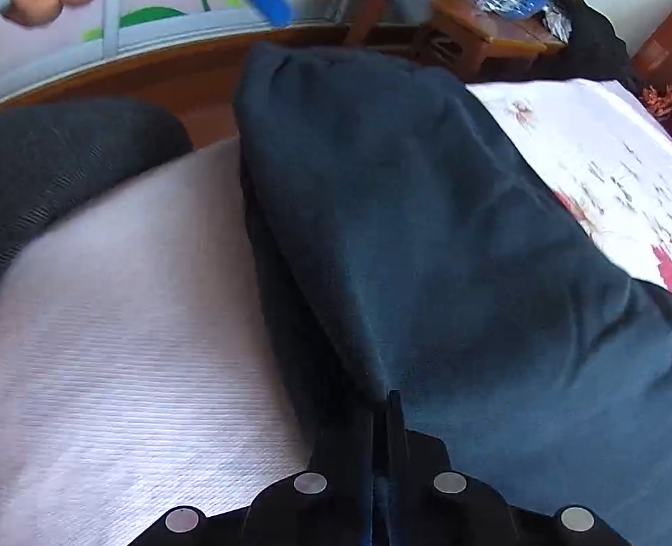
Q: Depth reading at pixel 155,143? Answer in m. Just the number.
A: 0.226
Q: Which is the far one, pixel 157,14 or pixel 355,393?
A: pixel 157,14
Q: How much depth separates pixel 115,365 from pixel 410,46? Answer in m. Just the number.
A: 1.062
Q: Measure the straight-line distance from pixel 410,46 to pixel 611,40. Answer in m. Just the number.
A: 0.773
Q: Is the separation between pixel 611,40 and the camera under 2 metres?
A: yes
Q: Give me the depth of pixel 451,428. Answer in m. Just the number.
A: 0.126
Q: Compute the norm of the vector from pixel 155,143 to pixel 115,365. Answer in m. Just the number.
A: 0.147
